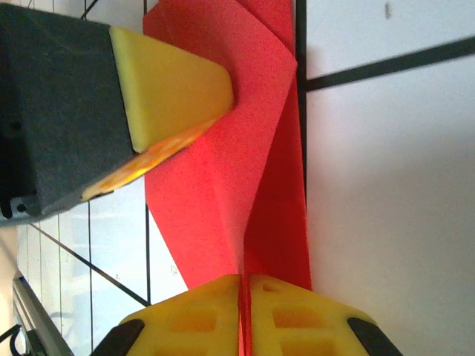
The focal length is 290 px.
Centering the claw on the red sheet located at (223, 170) means moving it 7 millimeters left and 27 millimeters up.
Along the gripper's pointing direction, the red sheet located at (223, 170) lies ahead of the fingertips by 31 millimeters.
